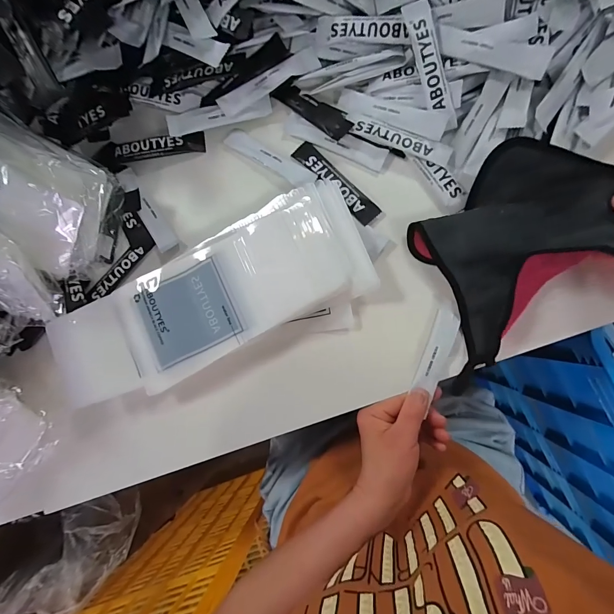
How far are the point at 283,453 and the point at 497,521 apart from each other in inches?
11.50

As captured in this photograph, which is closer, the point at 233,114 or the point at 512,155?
the point at 512,155

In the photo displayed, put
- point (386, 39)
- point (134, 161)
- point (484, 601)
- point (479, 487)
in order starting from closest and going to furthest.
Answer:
1. point (484, 601)
2. point (479, 487)
3. point (386, 39)
4. point (134, 161)

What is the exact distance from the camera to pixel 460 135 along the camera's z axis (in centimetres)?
33.6

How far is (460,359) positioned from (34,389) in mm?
485

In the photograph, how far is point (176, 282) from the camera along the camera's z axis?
343 mm

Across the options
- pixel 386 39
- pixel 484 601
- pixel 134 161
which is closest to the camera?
pixel 484 601

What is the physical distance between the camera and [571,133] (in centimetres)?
31.3

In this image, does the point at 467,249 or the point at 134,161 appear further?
the point at 134,161

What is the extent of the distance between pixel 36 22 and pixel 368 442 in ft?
1.601

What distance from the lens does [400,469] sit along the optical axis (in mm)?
293

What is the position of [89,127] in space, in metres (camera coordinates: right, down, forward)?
(-0.259, -0.213, 0.387)

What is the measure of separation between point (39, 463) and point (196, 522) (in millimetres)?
571

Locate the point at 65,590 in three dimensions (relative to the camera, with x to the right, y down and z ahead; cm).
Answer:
(-36.6, 42.8, 49.2)

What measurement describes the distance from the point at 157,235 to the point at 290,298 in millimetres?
187

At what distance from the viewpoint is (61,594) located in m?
0.492

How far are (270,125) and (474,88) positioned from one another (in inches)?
8.65

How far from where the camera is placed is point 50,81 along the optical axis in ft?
0.946

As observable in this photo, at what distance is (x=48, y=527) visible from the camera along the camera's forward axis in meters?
0.679

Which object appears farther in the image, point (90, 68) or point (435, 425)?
point (90, 68)

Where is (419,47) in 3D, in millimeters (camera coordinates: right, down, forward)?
(111, -254, 319)

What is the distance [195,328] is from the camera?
33.6 centimetres

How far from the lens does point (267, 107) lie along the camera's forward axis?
1.204 ft
